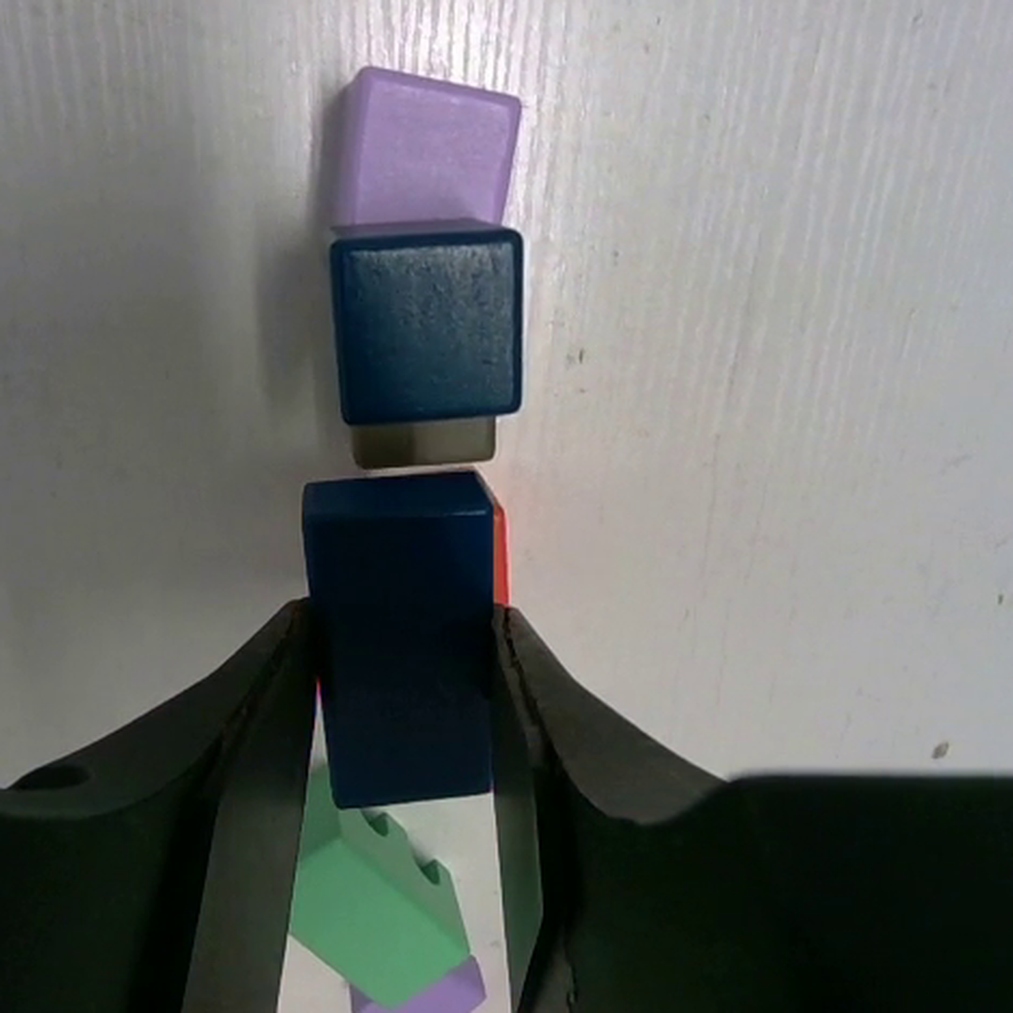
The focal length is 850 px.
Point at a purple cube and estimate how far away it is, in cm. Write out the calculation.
Location: (429, 141)
Edge pixels: (344, 145), (511, 162)
Span in pixels = √((511 - 344)² + (162 - 145)²) = 168 px
Real span ≈ 3.0 cm
Distance from the camera = focal length · real span / span in pixels = 850 · 3.0 / 168 = 15.2 cm
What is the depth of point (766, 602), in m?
0.238
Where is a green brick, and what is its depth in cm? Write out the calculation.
Location: (378, 914)
Edge pixels: (314, 954), (408, 844)
Span in pixels = √((408 - 314)² + (954 - 844)²) = 145 px
Real span ≈ 3.7 cm
Distance from the camera = focal length · real span / span in pixels = 850 · 3.7 / 145 = 21.7 cm
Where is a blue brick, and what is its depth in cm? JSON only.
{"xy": [401, 548], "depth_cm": 13.3}
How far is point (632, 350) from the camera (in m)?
0.202
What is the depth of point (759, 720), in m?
0.254
